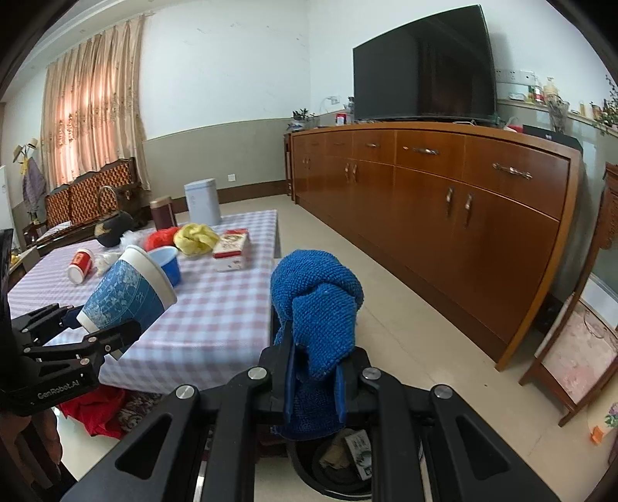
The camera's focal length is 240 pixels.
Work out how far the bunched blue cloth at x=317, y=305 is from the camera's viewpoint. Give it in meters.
~0.094 m
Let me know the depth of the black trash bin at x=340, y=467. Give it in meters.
~0.415 m
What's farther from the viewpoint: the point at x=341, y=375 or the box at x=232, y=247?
The box at x=232, y=247
